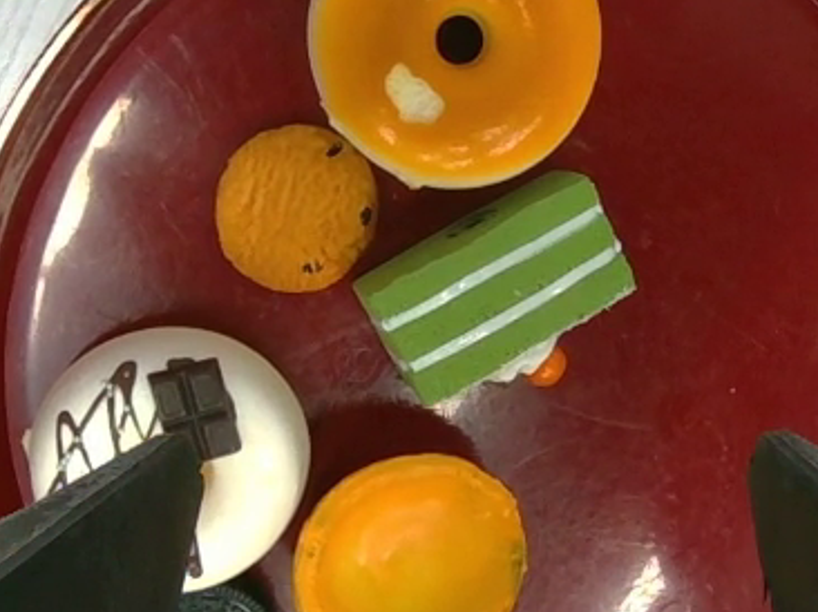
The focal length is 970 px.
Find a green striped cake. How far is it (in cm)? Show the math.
Pixel: (499, 287)
Edges: (388, 352), (612, 231)
Apparent size = sqrt((612 - 388)^2 + (352 - 231)^2) = 255 px
Real size ≈ 6.5 cm
Depth = focal length * real size / apparent size = 970 * 6.5 / 255 = 24.7 cm
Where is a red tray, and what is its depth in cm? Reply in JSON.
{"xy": [774, 240], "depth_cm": 29.3}
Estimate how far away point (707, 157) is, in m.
0.28
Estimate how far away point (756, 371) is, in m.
0.30
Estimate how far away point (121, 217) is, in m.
0.24
